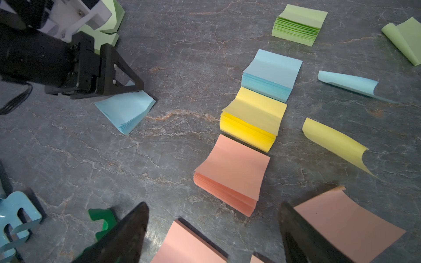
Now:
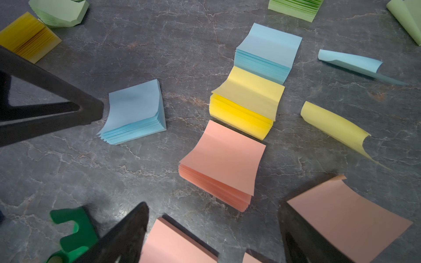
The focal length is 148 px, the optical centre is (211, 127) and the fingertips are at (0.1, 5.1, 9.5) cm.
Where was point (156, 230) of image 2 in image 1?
[173, 231]
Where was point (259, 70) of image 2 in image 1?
[263, 90]
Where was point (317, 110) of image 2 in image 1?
[317, 126]
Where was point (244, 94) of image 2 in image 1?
[250, 112]
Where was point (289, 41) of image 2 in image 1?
[291, 64]
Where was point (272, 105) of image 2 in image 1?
[275, 121]
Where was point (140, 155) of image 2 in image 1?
[159, 164]
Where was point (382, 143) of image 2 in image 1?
[381, 156]
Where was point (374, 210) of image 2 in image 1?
[372, 220]
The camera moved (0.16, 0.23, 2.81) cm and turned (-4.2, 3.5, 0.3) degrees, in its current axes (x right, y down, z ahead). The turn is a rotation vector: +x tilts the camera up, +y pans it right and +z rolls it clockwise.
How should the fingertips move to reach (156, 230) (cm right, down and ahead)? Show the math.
Match in image 1: (173, 231)
Lens distortion: small
With the camera's turn undone = (173, 231) rotated by (4.2, -3.5, -0.3) degrees = (166, 217)
Disparity in y = 217 − 230 = -13 px
Pixels from centre = 217 − 127 = 90 px
Depth = (focal length × move down − pixels from centre × move ahead) / disparity = (148 × 0.23 − 90 × 2.81) / (-13) = (34.04 − 252.9) / (-13) = -218.86 / (-13) = 16.8 cm
Right of the camera ≈ -6.2 cm
Down from the camera ≈ 10.9 cm
Offset = (right, down, depth) − fingertips = (-6.2, 10.9, 16.8) − (0.1, 5.1, 9.5) = (-6.3, 5.8, 7.3) cm
Would closing now pinch that exact spot? no
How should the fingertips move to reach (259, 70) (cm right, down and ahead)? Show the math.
Match in image 1: (263, 90)
Lens distortion: small
With the camera's turn undone = (263, 90) rotated by (4.2, -3.5, -0.3) degrees = (254, 79)
Disparity in y = 79 − 70 = 9 px, too small to triangulate
Estimated depth ≈ 21.0 cm
Right of the camera ≈ 6.8 cm
Down from the camera ≈ -7.6 cm
Offset = (right, down, depth) − fingertips = (6.8, -7.6, 21.0) − (0.1, 5.1, 9.5) = (6.7, -12.7, 11.5) cm
Would closing now pinch that exact spot? no
